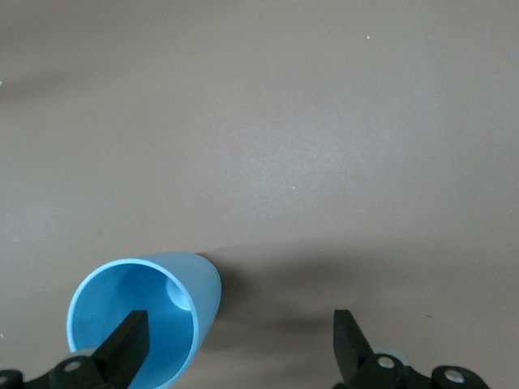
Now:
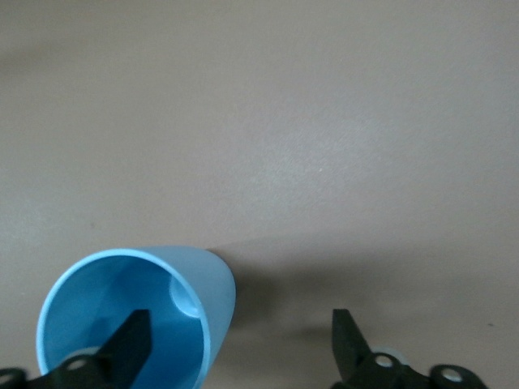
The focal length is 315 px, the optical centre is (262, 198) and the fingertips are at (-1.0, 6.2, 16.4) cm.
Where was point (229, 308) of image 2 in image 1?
[215, 303]
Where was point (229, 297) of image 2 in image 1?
[216, 294]
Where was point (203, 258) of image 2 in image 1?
[194, 262]
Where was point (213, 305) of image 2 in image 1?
[202, 301]
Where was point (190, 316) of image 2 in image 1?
[183, 309]
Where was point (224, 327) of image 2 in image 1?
[211, 316]
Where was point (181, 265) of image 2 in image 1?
[175, 269]
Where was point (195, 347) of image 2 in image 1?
[186, 336]
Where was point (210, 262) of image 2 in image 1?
[201, 266]
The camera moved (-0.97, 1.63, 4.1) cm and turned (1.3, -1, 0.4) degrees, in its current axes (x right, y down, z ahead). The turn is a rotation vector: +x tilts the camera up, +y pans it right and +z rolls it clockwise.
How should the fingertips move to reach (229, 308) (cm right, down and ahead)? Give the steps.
In image 1: (215, 303)
Lens distortion: small
Without the rotation = (215, 303) rotated by (-1.3, 1, -0.4) degrees = (221, 311)
Parallax in x = 221 - 229 = -8 px, too small to triangulate
Depth by eye ≈ 18.5 cm
Right of the camera = (x - centre x) * depth / focal length = (229 - 262) * 18.5 / 315 = -1.9 cm
Down from the camera = (y - centre y) * depth / focal length = (308 - 198) * 18.5 / 315 = 6.5 cm
Offset = (right, down, depth) - fingertips = (-1.9, 6.5, 18.5) - (-1.0, 6.2, 16.4) = (-0.9, 0.3, 2.1) cm
Between the fingers? no
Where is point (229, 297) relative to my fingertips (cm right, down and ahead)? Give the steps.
In image 1: (216, 294)
Lens distortion: small
Without the rotation = (216, 294) rotated by (-1.3, 1, -0.4) degrees = (222, 302)
Parallax in x = 222 - 229 = -7 px, too small to triangulate
Depth by eye ≈ 19.3 cm
Right of the camera = (x - centre x) * depth / focal length = (229 - 262) * 19.3 / 315 = -2.0 cm
Down from the camera = (y - centre y) * depth / focal length = (297 - 198) * 19.3 / 315 = 6.1 cm
Offset = (right, down, depth) - fingertips = (-2.0, 6.1, 19.3) - (-1.0, 6.2, 16.4) = (-1.0, -0.1, 2.9) cm
Between the fingers? no
